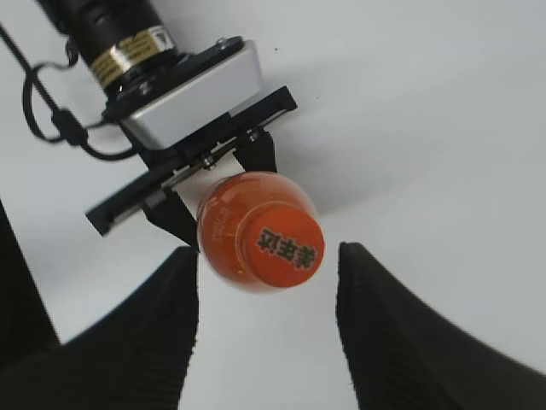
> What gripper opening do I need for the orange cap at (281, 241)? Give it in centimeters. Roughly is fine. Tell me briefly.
Best guess: 3cm.
